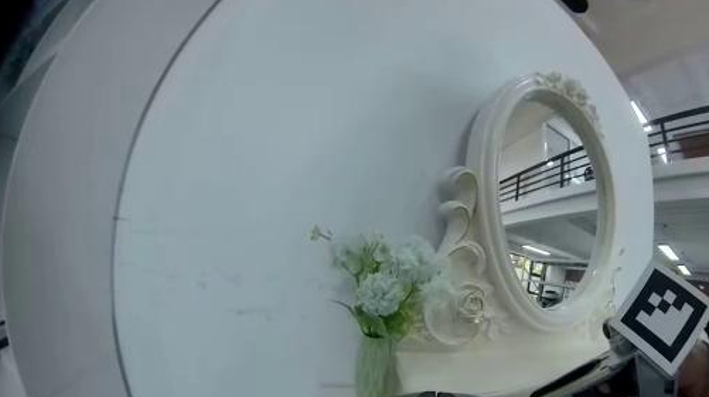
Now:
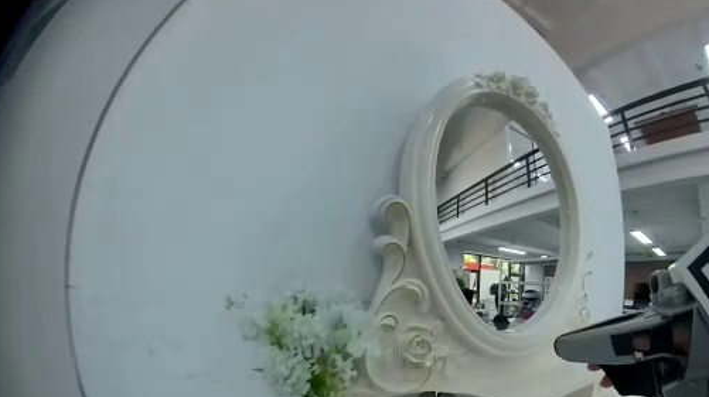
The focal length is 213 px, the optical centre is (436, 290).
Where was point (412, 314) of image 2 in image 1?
[468, 274]
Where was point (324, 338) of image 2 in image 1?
[417, 267]
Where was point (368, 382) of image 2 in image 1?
[424, 329]
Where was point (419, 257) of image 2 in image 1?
[481, 224]
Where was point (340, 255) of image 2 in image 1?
[408, 214]
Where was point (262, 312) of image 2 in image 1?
[354, 241]
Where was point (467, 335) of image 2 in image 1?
[512, 302]
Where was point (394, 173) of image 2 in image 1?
[460, 149]
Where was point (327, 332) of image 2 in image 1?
[417, 264]
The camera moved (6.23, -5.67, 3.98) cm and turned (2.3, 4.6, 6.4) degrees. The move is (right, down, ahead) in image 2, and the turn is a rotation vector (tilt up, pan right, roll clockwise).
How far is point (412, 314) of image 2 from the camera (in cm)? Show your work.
In image 1: (468, 274)
Lens distortion: small
With the camera's turn undone = (468, 274) rotated by (-2.3, -4.6, -6.4) degrees = (449, 280)
Disparity in x = 449 - 412 = 37 px
Pixels from centre = 449 - 436 = 13 px
Depth = (focal length · move right - pixels from centre · move ahead) / disparity = (213 · 6.23 - 13 · 3.98) / 37 = (1326.99 - 51.74) / 37 = 1275.25 / 37 = 34.5 cm
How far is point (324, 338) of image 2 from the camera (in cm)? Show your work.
In image 1: (417, 267)
Lens distortion: too large to triangulate
Depth by eye ≈ 18.5 cm
